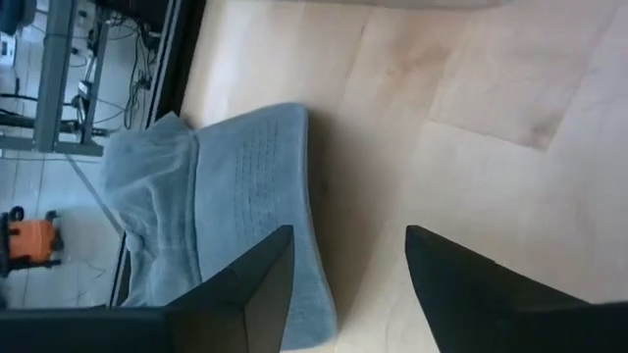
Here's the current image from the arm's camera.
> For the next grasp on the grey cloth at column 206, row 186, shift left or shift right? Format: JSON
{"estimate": "left"}
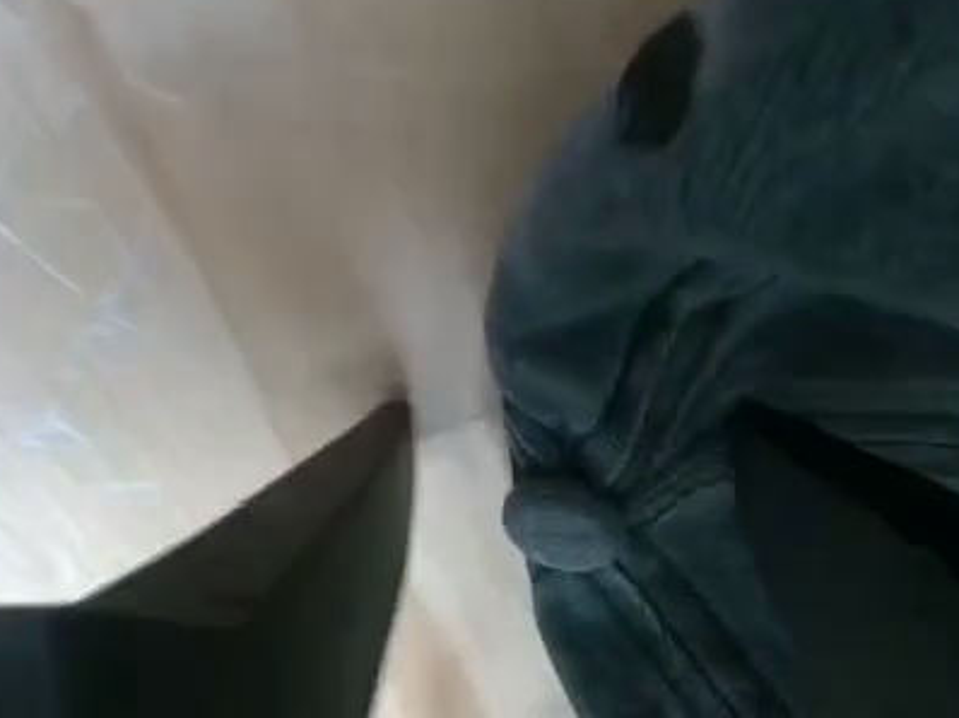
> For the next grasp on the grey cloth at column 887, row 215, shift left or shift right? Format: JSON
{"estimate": "right"}
